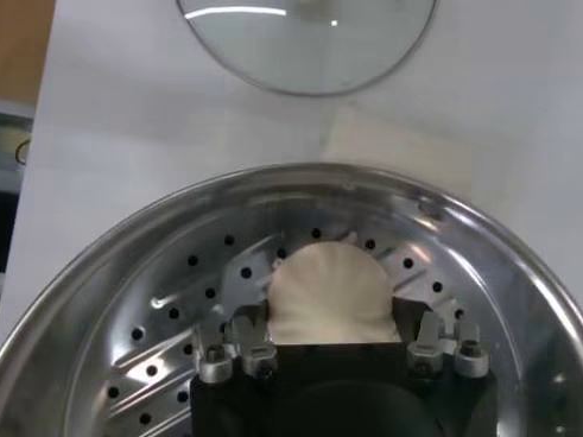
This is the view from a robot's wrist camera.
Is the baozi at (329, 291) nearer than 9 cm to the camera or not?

no

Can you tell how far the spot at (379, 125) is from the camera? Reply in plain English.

It's 40.6 cm away.

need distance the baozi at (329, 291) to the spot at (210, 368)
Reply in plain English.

Best guess: 10.2 cm.

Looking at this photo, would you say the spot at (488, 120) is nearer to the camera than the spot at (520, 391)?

no

